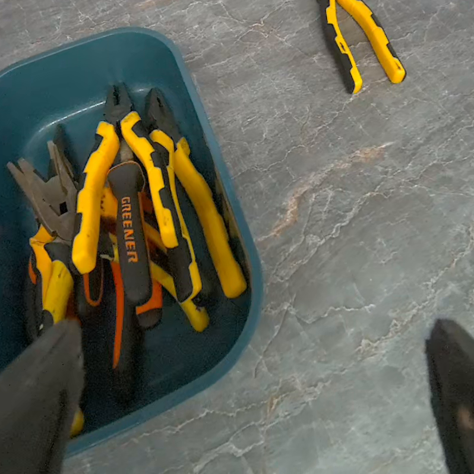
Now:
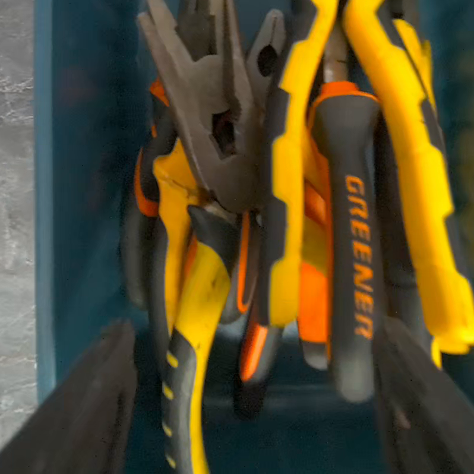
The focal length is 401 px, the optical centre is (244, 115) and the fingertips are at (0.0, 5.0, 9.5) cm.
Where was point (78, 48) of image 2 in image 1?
out of view
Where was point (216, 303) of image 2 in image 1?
[59, 284]
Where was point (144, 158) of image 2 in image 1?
[32, 250]
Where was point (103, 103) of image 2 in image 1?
[9, 236]
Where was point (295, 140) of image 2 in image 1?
[90, 189]
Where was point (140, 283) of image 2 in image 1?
[34, 321]
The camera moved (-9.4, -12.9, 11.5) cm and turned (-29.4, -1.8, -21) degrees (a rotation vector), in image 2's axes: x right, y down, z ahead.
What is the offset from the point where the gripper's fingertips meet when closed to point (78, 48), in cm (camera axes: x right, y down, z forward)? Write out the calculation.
Match in image 1: out of view, so can't triangulate
Depth ≈ 13.6 cm
Right of the camera ≈ -5.7 cm
Down from the camera ≈ -2.1 cm
Offset = (right, down, depth) - fingertips = (-5.7, -2.1, 13.6) - (0.0, 5.0, 9.5) = (-5.7, -7.1, 4.1) cm
Between the fingers? no
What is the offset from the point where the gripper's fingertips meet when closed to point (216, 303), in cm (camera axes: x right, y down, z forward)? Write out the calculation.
Match in image 1: (59, 284)
Lens distortion: small
Corrected for the turn = (59, 284) rotated by (29.4, 1.8, 21) degrees = (71, 2)
Disparity in y = 2 - 303 = -301 px
Pixels from centre = 2 - 115 = -113 px
Depth = (focal length × move down - pixels from centre × move ahead) / disparity = (401 × (-12.9) - (-113) × 11.5) / (-301) = (-5172.9 - (-1299.5)) / (-301) = -3873.4 / (-301) = 12.9 cm
Right of the camera ≈ -0.9 cm
Down from the camera ≈ 5.7 cm
Offset = (right, down, depth) - fingertips = (-0.9, 5.7, 12.9) - (0.0, 5.0, 9.5) = (-0.9, 0.7, 3.4) cm
Between the fingers? no
